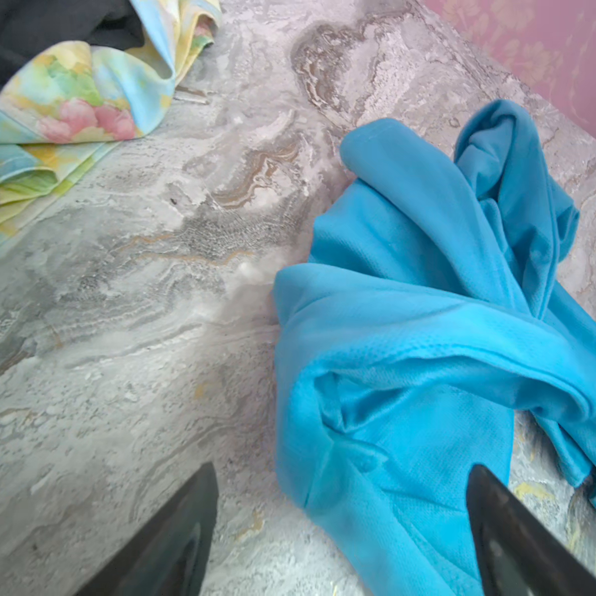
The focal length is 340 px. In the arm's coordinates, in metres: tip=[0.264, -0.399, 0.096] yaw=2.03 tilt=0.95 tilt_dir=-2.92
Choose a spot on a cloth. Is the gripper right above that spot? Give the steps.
Cloth: at (86, 98)
Where the gripper would land: (286, 478)
Gap right in the picture ≈ -0.121 m
Gap up in the picture ≈ 0.164 m
Picture right, in the arm's axes = (cos(yaw), sin(yaw)) = (cos(2.03), sin(2.03)) = (-0.443, 0.896)
Picture up, in the arm's axes = (-sin(yaw), cos(yaw)) = (-0.896, -0.443)
Move = gap right · picture right + gap up · picture up = -0.121 · (-0.443, 0.896) + 0.164 · (-0.896, -0.443) = (-0.093, -0.181) m
Target = tip + move = (0.264, -0.399) + (-0.093, -0.181) = (0.171, -0.580) m
Distance to move = √((-0.093)² + (-0.181)²) = 0.203 m
Lined up (within 0.02 m)? 0.203 ≥ 0.02, so no
